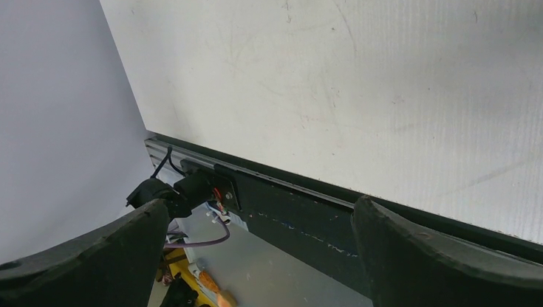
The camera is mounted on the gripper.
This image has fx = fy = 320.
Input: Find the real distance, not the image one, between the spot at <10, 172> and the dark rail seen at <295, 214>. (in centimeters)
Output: around 62.8 centimeters
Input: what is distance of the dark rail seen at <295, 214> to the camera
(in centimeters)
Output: around 46.9 centimeters
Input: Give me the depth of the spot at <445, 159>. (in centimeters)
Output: around 27.4 centimeters
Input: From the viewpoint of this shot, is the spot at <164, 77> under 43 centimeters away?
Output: no
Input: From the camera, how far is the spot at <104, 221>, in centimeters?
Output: around 81.0 centimeters
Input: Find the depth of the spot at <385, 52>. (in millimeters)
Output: around 276 millimeters
